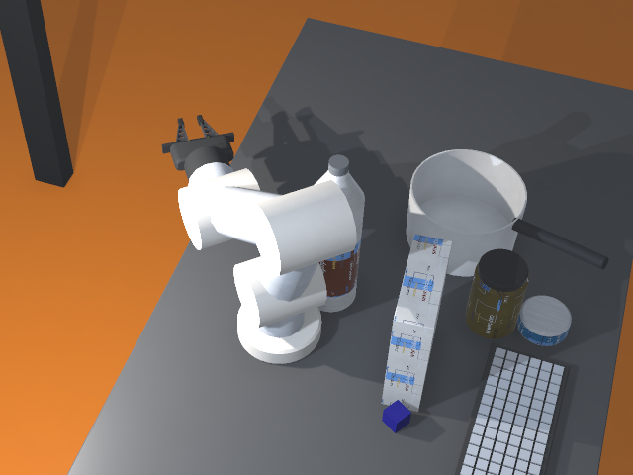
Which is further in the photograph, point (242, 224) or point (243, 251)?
point (243, 251)

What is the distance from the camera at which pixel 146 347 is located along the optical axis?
175.7cm

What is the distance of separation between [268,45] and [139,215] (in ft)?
2.52

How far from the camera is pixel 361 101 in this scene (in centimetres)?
216.6

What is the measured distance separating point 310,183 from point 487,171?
0.33m

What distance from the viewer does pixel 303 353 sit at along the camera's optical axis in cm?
174.0

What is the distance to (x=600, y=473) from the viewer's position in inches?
92.27

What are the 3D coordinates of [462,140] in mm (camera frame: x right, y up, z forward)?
(283, 189, 2103)

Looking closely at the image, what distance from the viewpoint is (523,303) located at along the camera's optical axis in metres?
1.80

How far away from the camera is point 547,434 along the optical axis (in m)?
1.66

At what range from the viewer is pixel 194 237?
174.9 cm

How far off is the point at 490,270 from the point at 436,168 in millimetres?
295

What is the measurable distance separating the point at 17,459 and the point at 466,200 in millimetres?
1115

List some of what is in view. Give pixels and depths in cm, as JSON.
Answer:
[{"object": "cube", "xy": [396, 416], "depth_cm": 165.3}, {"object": "box", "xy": [415, 321], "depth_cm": 153.6}]

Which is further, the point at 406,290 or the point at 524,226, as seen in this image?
the point at 524,226

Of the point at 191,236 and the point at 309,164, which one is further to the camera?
the point at 309,164

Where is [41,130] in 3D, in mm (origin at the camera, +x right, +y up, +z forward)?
(-687, 267, 2699)

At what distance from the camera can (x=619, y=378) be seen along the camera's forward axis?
2.51 meters
